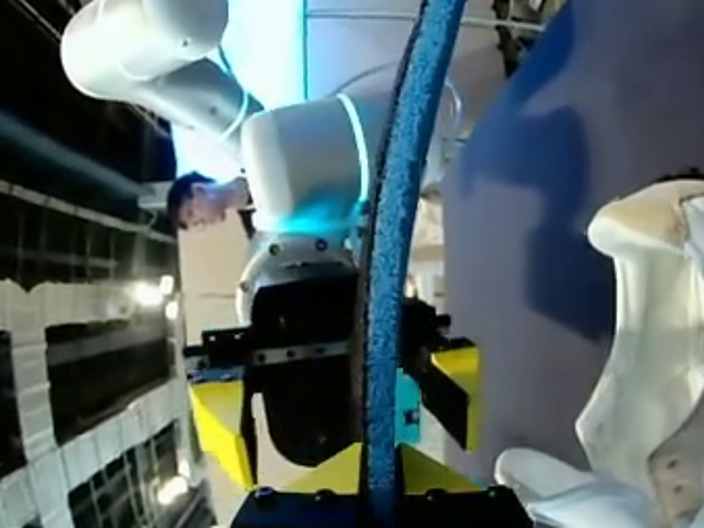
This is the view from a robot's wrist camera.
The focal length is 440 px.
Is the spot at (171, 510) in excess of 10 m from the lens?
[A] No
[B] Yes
A
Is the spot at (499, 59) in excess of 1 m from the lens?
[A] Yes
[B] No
A
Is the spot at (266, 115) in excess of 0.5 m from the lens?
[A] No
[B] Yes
A
